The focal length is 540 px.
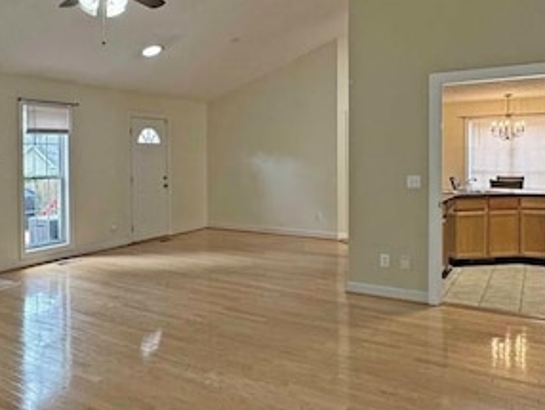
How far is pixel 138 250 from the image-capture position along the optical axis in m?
7.66

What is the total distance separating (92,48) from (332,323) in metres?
4.03

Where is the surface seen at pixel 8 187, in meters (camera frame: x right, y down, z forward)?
(-3.20, -0.21, 6.14)

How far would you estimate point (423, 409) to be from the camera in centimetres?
311

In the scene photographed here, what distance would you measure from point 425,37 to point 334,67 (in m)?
3.74

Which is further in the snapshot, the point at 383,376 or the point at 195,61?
the point at 195,61

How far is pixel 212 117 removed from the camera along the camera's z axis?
9857mm

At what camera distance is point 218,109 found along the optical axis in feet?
32.1

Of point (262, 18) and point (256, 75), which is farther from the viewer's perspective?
point (256, 75)

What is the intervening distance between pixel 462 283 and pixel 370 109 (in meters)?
2.15

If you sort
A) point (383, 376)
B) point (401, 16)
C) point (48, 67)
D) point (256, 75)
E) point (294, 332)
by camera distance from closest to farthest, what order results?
point (383, 376)
point (294, 332)
point (401, 16)
point (48, 67)
point (256, 75)

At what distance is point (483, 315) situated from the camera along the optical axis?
4.91 metres

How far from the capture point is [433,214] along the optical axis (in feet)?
16.8

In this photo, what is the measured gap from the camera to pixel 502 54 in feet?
15.7

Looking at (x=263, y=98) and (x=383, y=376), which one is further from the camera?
(x=263, y=98)

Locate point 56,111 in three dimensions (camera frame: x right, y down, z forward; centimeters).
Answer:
(-288, -124, 677)

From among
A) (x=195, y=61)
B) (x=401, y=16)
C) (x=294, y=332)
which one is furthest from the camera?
(x=195, y=61)

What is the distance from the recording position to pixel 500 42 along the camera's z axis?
15.7ft

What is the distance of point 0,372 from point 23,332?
783 millimetres

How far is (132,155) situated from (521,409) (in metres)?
6.32

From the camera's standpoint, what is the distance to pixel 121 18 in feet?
18.0

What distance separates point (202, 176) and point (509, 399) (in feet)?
23.7

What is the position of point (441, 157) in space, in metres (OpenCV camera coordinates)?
(1.44, -0.44, 5.08)
